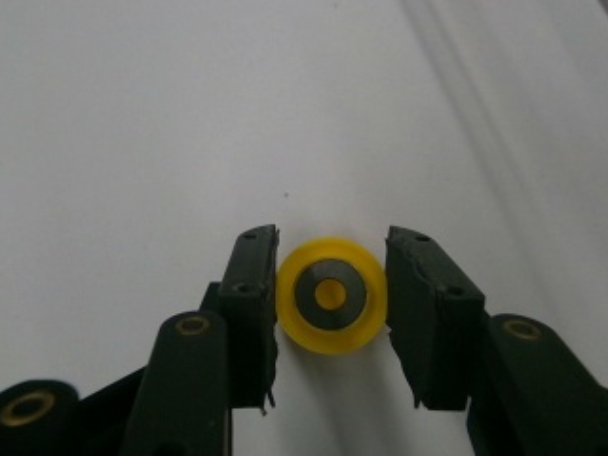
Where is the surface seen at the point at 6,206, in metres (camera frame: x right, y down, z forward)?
(-0.098, -0.007, 0.132)

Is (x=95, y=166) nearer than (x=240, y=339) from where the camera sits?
No

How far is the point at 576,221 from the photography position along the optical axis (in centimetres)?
12.4

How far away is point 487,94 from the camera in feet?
0.446

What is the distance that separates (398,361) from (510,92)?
93 mm

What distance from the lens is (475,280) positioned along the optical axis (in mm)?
121

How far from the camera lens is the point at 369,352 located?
0.117m

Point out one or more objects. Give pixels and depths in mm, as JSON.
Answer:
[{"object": "small yellow wheel", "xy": [335, 293], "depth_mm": 88}]

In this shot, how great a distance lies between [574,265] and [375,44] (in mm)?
93

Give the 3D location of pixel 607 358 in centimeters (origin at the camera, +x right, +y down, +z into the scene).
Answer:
(8.2, 3.5, 11.4)

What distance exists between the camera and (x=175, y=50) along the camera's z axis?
0.144 m

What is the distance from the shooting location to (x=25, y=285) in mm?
125

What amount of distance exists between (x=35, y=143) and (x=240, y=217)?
0.252 feet

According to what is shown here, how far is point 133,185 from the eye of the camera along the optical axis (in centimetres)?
13.2

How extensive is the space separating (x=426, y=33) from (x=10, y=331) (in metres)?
0.166

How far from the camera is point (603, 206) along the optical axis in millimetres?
125

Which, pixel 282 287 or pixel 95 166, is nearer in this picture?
pixel 282 287

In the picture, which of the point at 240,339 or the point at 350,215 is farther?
the point at 350,215
